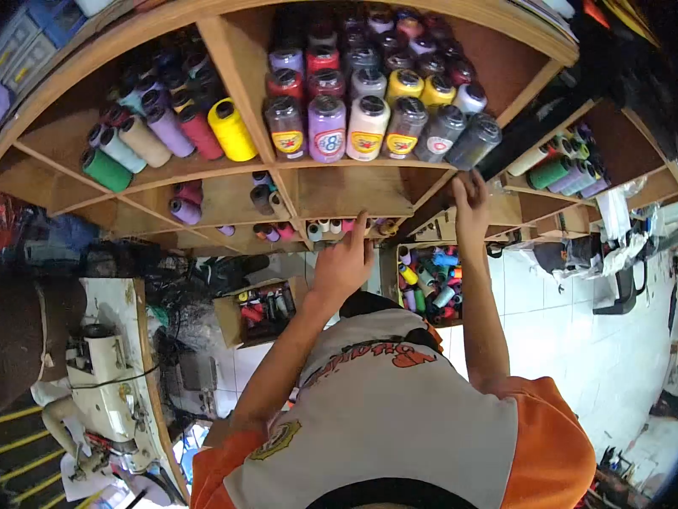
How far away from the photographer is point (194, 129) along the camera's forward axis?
0.948ft

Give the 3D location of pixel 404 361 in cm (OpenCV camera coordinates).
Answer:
(7.8, 12.5, 28.3)

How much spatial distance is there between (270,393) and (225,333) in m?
0.807

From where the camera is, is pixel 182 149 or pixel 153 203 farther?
pixel 153 203

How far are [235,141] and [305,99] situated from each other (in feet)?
0.375

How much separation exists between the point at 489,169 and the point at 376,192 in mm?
311

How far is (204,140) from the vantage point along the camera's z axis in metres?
0.317

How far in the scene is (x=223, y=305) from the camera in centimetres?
103.7

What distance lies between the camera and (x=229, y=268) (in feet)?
4.306

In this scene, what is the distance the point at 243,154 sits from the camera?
1.118 feet

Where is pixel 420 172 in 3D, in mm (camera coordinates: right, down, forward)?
(225, -226, 673)

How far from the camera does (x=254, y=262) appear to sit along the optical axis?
134.6cm

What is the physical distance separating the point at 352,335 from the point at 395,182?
0.487 metres

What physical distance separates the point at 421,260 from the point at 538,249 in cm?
103.0

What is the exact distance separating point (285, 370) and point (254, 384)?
0.056m

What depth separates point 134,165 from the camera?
13.01 inches

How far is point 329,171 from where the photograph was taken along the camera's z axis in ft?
2.169

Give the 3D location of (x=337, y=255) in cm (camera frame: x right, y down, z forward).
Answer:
(-0.2, 0.2, 37.8)

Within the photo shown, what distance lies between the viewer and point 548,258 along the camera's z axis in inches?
52.27
